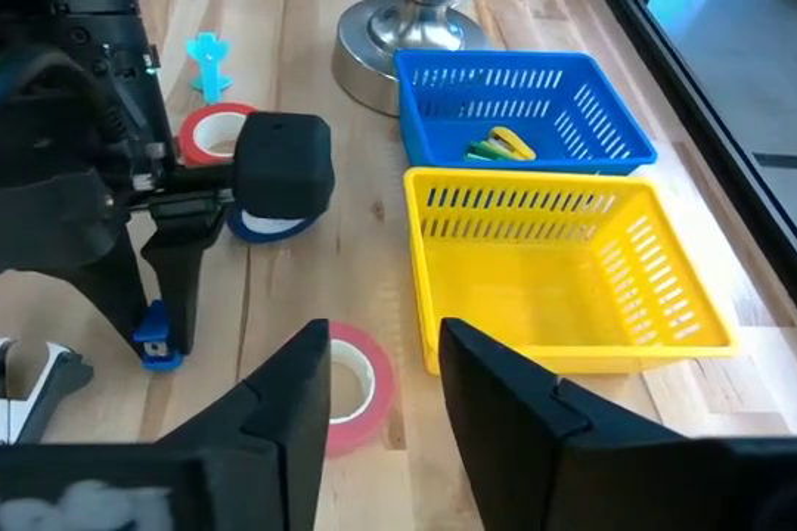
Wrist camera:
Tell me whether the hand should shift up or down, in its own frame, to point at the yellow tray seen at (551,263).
For pointing at the yellow tray seen at (551,263), the required vertical shift in the gripper's frame is down.
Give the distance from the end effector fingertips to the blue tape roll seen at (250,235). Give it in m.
Approximately 0.195 m.
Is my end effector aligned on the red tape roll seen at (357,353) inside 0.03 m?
nope
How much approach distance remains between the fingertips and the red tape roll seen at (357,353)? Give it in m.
About 0.115 m along the axis.
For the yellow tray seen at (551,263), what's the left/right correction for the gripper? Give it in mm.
Close to 120 mm right.
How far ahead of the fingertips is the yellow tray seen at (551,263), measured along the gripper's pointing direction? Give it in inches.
7.8 in or so.
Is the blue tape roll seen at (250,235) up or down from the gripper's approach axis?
The gripper should go down.
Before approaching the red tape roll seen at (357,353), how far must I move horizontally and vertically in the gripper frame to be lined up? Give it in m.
The gripper should go 0.007 m left and 0.071 m down.
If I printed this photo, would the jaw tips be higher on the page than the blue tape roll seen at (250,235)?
Nope.
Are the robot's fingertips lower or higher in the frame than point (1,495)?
The robot's fingertips are higher in the frame.
